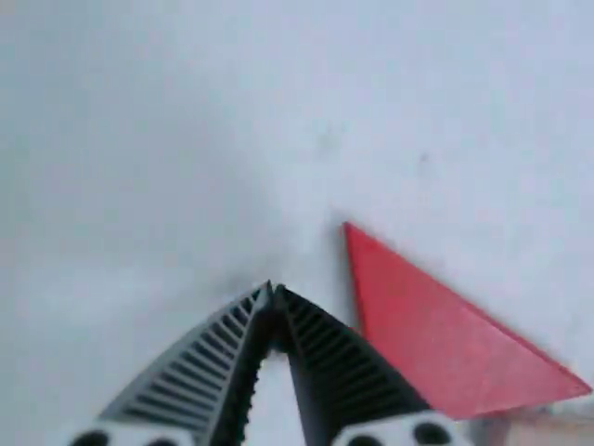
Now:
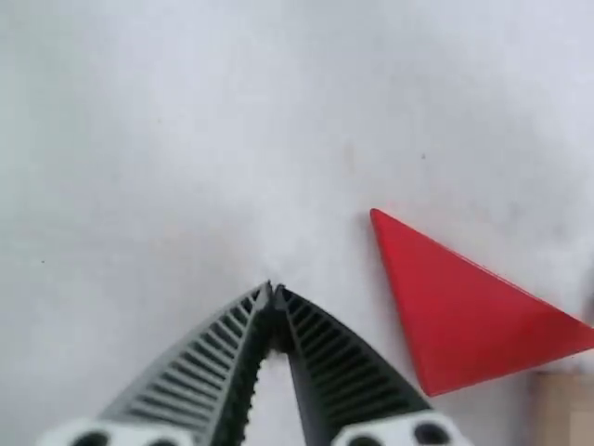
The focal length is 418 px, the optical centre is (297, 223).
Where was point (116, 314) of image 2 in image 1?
[28, 316]
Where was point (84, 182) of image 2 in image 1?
out of view
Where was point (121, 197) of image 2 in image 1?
[23, 175]
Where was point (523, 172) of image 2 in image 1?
[542, 188]
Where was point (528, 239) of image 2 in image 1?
[527, 268]
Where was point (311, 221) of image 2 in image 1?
[271, 227]
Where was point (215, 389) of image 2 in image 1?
on the gripper
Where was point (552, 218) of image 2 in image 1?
[561, 247]
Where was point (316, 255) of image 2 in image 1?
[274, 267]
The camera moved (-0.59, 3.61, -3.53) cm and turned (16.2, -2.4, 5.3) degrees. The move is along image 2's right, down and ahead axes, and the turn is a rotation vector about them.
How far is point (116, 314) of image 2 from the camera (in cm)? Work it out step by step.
In image 1: (28, 316)
Lens distortion: small
Without the rotation = (28, 316) rotated by (-16.2, 2.4, -5.3) degrees = (38, 475)
Disparity in y = 475 - 314 = 161 px
Pixels from centre = 475 - 223 = 252 px
Depth = (focal length · move down - pixels from centre · move ahead) / disparity = (418 · 3.61 - 252 · (-3.53)) / 161 = (1508.98 - (-889.56)) / 161 = 2398.54 / 161 = 14.9 cm
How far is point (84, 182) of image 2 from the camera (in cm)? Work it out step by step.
In image 1: out of view, so can't triangulate
Estimated depth ≈ 15.2 cm
